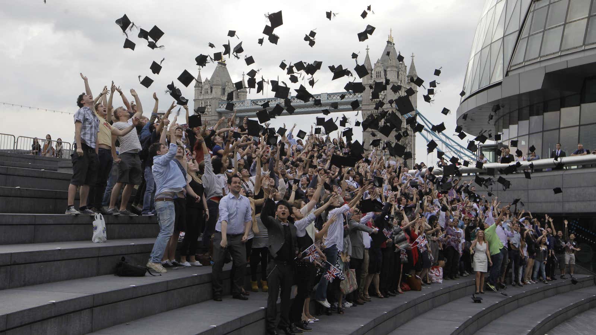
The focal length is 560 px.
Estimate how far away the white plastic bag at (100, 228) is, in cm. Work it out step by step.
Edge pixels: (99, 213), (99, 242)
Actual size ≈ 38.7 cm
Size in pixels = 242 - 213 = 29 px
Depth = focal length * actual size / size in pixels = 560 * 38.7 / 29 = 747.3 cm
